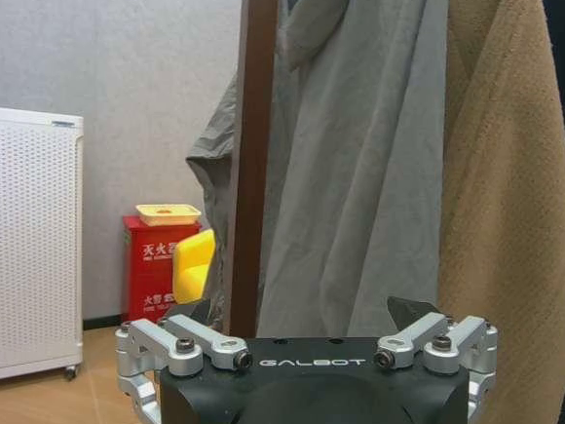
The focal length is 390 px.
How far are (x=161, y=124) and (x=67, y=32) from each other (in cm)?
54.5

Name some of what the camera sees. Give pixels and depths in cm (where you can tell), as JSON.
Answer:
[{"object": "grey jacket", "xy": [357, 173]}, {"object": "red box", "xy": [156, 265], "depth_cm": 186.0}]

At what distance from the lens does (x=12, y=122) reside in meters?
1.342

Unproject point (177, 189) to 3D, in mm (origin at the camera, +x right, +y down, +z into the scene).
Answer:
(-560, -119, 2050)

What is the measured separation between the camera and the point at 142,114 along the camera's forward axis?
1887 mm

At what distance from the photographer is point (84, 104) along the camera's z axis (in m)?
1.756

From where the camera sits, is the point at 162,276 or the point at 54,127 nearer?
the point at 54,127

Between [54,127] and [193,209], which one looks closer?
[54,127]

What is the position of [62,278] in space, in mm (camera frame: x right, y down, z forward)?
(-887, 268, 1530)

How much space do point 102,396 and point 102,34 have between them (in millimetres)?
1570

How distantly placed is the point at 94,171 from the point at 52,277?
0.550 meters

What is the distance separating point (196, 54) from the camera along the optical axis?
1.974 metres

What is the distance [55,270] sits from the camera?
1.510m

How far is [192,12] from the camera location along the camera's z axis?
1927 millimetres

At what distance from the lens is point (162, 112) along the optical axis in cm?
193.7

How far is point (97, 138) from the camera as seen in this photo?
1.802m

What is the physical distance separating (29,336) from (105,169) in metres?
0.796
